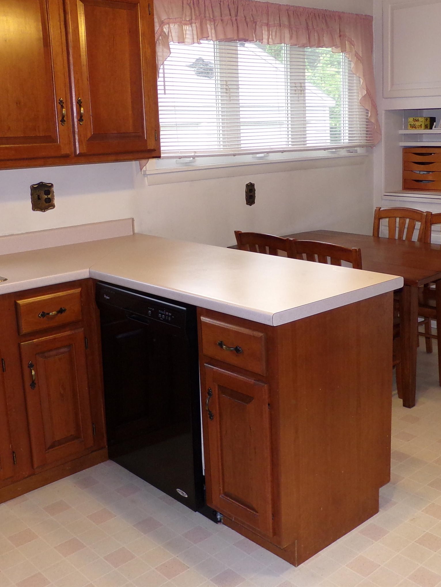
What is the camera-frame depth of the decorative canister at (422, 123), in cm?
508.6
